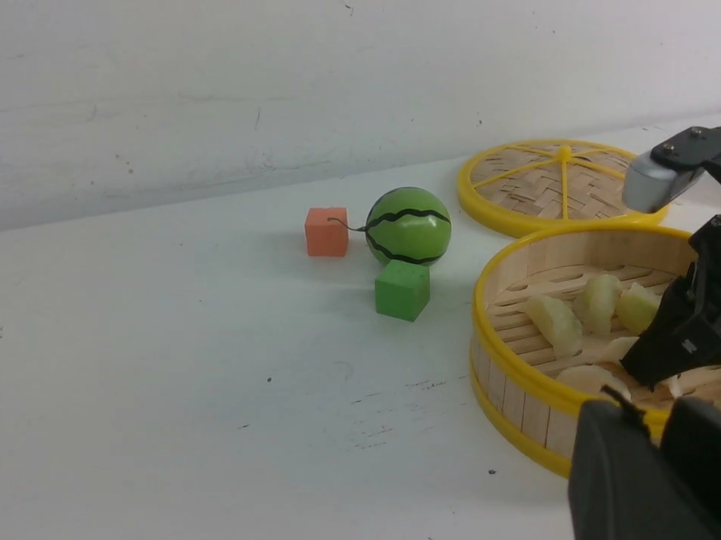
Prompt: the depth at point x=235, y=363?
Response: 521 millimeters

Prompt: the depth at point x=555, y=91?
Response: 834 millimeters

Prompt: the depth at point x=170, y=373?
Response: 515 millimeters

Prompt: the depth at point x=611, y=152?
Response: 745 millimeters

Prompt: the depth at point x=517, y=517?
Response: 388 millimeters

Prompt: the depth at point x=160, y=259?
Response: 661 millimeters

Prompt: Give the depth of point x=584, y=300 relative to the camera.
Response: 500 millimeters

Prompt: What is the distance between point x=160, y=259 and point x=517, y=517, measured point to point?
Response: 422 millimeters

